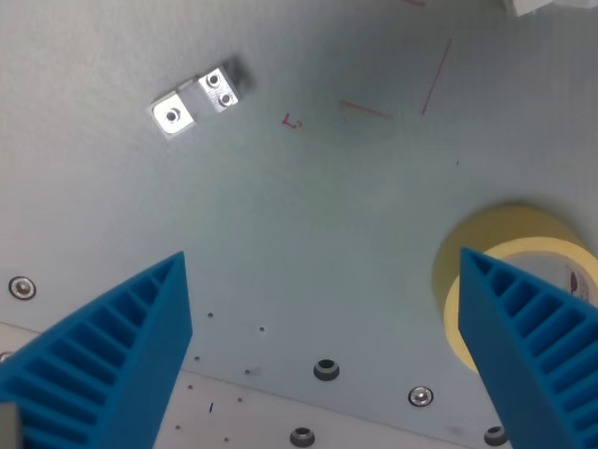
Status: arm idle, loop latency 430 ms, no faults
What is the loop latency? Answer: 430 ms
How far away does the surface at (245, 163) sit from the point where this was shot? Answer: The camera is 422 mm from the surface at (245, 163).
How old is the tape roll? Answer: Its age can't be told from the photo.
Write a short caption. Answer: A gripper's blue fingers above a grey work surface with a metal bracket and a roll of tape.
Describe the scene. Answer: A grey work surface with small holes and a few bolts is seen from above, with ribbed blue gripper fingers at the lower left and right. A small shiny metal bracket lies near the upper left, and a roll of yellowish tape sits at the right. There are some red marks on the surface and part of a white object at the top right edge.
What's the depth to the small shiny metal bracket at (194, 101)? Answer: About 384 mm from the camera.
Find the real distance, not the image one, between the small shiny metal bracket at (194, 101) and the surface at (16, 288). Answer: That's roughly 188 mm.
